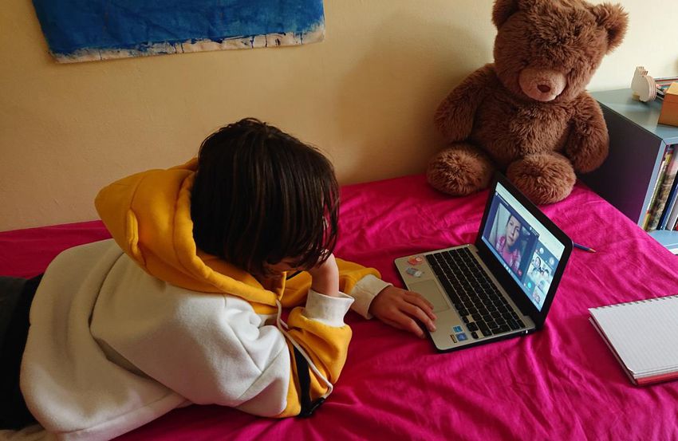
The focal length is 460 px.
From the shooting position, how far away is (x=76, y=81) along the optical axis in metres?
1.15

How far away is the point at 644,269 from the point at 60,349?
109 cm

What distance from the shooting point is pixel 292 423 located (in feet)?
2.43

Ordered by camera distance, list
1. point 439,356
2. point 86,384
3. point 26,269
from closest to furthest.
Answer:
1. point 86,384
2. point 439,356
3. point 26,269

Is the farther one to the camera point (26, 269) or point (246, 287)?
point (26, 269)

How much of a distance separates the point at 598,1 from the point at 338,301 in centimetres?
111

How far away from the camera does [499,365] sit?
790mm

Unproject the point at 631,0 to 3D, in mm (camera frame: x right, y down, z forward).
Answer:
(822, -619, 1301)

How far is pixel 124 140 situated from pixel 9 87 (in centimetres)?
27

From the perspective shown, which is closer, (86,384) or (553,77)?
(86,384)

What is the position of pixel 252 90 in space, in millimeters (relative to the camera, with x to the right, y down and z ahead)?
(-231, -348, 1237)

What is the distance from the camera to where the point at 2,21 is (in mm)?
1046

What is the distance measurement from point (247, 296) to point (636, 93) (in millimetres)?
1272

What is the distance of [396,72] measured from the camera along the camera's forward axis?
1.29 m

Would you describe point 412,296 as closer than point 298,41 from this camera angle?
Yes

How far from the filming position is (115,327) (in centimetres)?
68

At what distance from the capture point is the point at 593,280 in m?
0.95

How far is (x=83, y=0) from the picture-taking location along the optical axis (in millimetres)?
1032

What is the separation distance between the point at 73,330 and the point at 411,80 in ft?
3.39

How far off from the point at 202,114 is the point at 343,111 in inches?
15.3

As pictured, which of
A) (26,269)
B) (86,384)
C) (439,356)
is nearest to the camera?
(86,384)

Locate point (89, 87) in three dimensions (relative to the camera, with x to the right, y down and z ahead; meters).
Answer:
(-0.62, -0.33, 1.16)

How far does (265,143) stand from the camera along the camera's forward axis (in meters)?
0.65
